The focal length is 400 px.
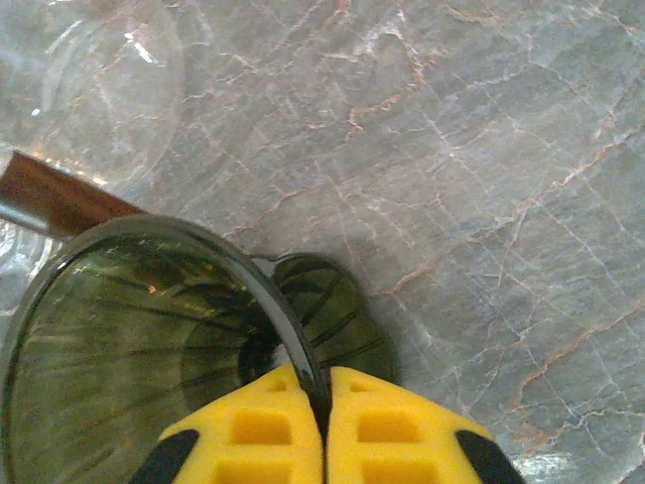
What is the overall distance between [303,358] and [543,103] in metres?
0.126

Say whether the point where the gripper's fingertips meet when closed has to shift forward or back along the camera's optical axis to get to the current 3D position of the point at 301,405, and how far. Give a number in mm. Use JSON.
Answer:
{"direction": "back", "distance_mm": 22}

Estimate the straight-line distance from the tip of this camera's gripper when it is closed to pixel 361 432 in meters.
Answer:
0.025

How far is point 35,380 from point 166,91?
142mm

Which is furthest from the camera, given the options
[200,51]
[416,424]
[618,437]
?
[200,51]

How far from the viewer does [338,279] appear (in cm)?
16.3

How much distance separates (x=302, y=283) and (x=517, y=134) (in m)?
0.101

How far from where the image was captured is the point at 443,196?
0.497 ft

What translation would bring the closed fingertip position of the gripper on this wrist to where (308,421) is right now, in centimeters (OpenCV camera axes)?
(-0.3, -0.4, -2.7)

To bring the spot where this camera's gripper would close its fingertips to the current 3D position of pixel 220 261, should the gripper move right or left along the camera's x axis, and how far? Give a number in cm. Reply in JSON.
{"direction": "left", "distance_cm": 2.4}

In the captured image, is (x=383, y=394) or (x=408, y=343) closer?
(x=383, y=394)

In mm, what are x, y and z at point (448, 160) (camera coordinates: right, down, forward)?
(47, -30, 151)

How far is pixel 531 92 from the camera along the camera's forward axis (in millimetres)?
142

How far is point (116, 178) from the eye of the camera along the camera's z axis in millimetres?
206

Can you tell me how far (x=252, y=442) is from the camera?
0.071m

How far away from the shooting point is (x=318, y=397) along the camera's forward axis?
0.248ft

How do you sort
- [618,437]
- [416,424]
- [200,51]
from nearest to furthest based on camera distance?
[416,424]
[618,437]
[200,51]

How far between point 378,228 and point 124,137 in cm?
14.3

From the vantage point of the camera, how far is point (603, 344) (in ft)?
0.437

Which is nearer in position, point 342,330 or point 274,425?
point 274,425

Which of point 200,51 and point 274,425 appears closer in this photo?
point 274,425

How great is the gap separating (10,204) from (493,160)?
157 millimetres

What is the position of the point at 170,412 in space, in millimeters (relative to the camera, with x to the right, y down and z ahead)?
(-57, 63, 142)

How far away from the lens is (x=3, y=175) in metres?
0.106

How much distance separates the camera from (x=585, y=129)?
0.136 metres

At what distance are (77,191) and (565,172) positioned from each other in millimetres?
163

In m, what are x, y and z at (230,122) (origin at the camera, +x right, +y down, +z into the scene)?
(-0.045, -0.054, 0.184)
